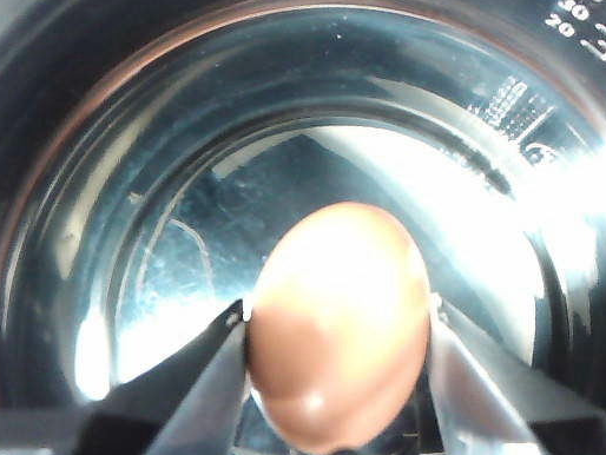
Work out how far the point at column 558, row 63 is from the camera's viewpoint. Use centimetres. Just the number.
12.6

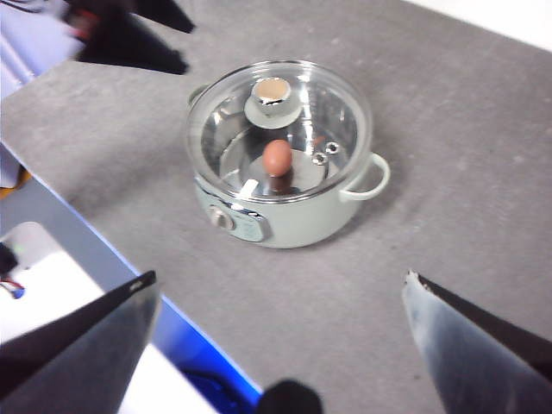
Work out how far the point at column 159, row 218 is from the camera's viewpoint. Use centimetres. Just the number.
59.5

